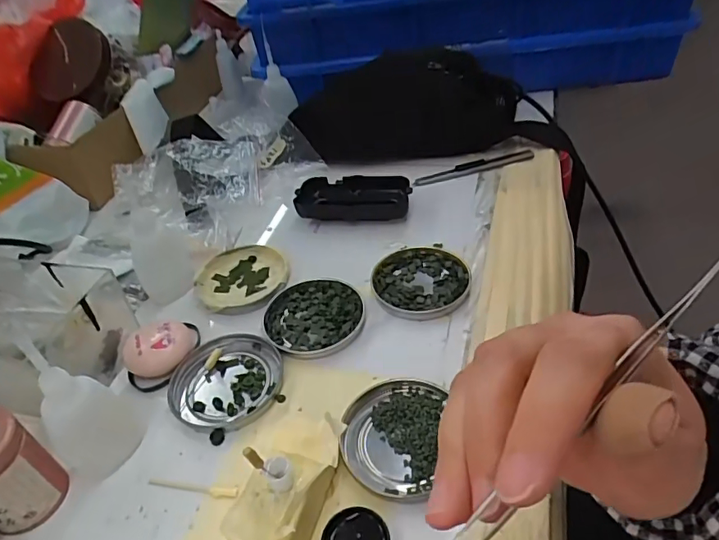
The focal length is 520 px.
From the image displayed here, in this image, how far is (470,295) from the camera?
1.339 ft

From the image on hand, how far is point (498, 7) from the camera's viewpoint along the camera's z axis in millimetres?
645

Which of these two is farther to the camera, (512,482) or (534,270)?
(534,270)

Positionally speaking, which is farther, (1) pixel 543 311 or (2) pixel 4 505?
(1) pixel 543 311

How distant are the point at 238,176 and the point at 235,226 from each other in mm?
75

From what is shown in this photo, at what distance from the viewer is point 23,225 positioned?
0.482 meters

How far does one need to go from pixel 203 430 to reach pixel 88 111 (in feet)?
1.364

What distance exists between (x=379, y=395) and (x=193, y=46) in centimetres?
57.7

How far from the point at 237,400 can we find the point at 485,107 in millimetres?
454

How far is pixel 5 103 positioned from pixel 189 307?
388 mm

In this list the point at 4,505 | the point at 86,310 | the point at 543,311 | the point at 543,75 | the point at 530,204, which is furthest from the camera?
the point at 543,75

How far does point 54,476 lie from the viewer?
0.316 metres

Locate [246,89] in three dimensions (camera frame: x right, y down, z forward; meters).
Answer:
(-0.183, -0.292, 0.841)

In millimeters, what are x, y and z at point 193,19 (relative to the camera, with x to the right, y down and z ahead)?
(-251, -380, 789)

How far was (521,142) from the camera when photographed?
57.4cm

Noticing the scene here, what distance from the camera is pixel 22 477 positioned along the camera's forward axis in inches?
11.50

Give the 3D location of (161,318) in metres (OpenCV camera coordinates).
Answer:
(-0.167, 0.040, 0.438)

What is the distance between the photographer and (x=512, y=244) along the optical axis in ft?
1.460

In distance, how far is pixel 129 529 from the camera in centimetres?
30.1

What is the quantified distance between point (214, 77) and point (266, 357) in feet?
1.756

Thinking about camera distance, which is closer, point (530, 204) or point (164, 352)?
point (164, 352)

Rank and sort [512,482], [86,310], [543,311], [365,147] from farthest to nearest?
[365,147], [543,311], [86,310], [512,482]

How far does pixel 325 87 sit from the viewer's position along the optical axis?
25.44 inches
